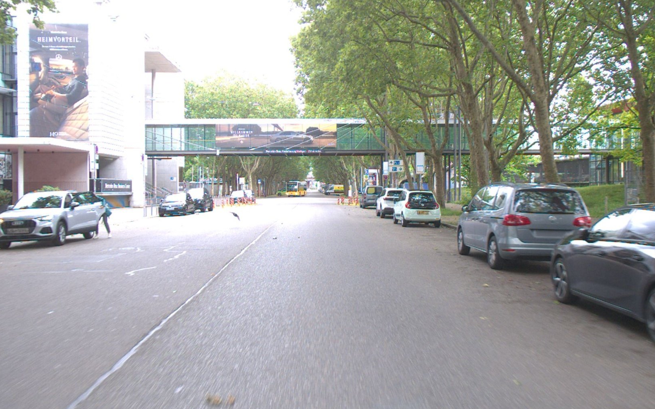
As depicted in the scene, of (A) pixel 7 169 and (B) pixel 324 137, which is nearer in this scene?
(A) pixel 7 169

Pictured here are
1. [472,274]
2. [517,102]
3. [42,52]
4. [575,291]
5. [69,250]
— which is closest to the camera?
[575,291]

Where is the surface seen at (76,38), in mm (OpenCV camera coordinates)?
(-19302, -12193, 50076)

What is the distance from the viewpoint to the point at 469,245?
15.8m

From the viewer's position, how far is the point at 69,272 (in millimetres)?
12644

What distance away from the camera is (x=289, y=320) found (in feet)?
25.1

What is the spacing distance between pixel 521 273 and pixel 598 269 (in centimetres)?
424

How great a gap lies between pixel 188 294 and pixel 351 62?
72.8ft

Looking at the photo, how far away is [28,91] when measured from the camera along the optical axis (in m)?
50.2

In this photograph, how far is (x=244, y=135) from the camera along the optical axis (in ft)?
211

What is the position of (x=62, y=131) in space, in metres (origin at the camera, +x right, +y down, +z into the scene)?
(-20.38, -5.38, 50.21)

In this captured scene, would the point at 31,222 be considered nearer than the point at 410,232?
Yes

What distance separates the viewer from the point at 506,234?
41.6ft

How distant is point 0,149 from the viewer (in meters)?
43.1

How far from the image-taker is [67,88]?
5013 cm

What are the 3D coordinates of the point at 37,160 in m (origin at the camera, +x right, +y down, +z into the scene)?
(-21.87, -3.18, 49.39)

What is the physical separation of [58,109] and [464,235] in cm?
4245

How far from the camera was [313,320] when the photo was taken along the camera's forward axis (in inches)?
303

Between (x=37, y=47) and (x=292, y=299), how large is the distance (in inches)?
1898

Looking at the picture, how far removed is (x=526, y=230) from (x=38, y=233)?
1346 centimetres

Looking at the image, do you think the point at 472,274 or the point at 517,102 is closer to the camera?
the point at 472,274

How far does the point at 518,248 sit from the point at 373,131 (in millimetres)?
45675

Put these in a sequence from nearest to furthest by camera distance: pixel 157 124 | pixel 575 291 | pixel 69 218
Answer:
pixel 575 291 → pixel 69 218 → pixel 157 124
